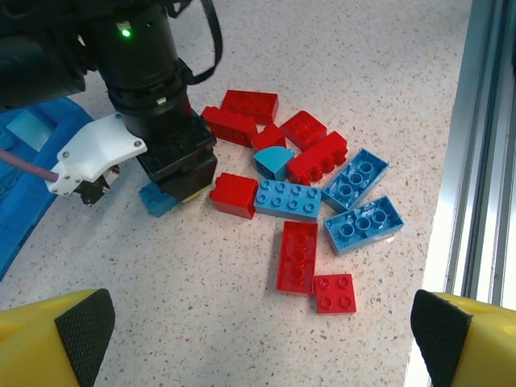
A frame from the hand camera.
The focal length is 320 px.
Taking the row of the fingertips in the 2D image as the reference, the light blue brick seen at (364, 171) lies above it.
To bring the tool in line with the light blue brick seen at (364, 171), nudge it right.
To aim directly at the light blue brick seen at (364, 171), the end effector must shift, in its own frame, down.
